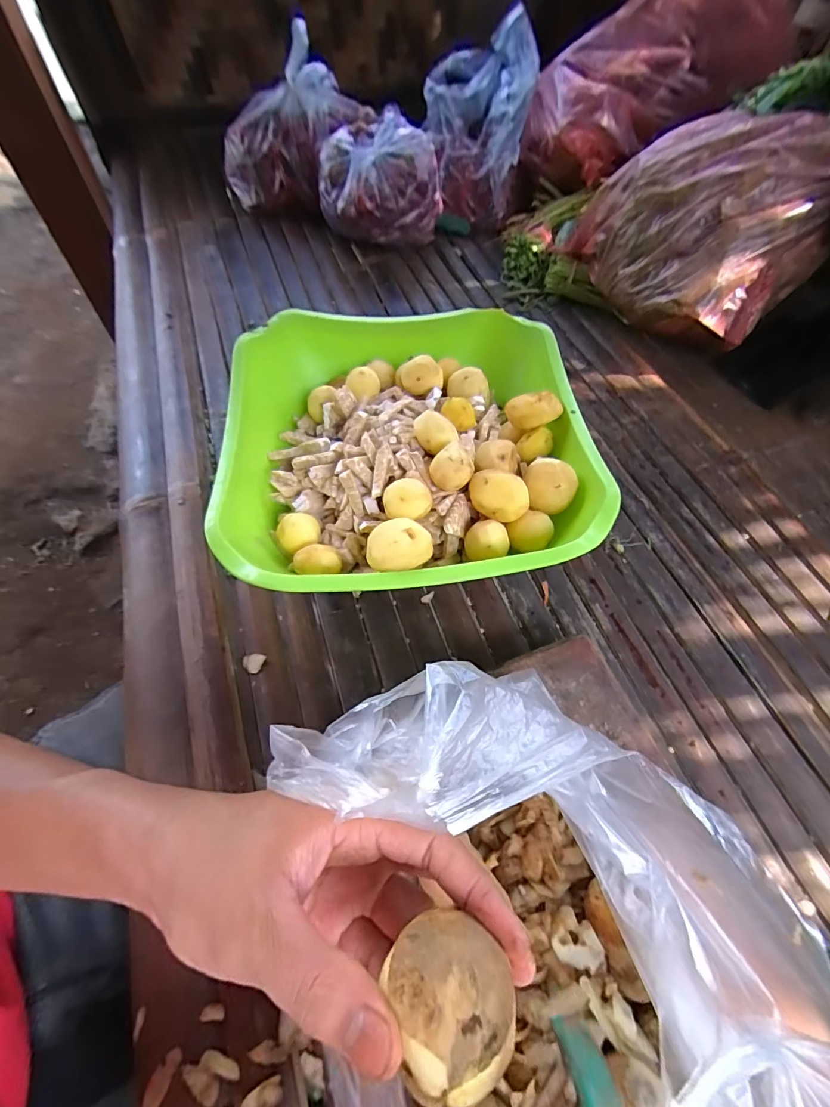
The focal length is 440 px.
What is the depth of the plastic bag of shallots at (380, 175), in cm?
59.4
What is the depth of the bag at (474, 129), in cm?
63.8
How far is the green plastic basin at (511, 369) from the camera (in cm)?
37.8
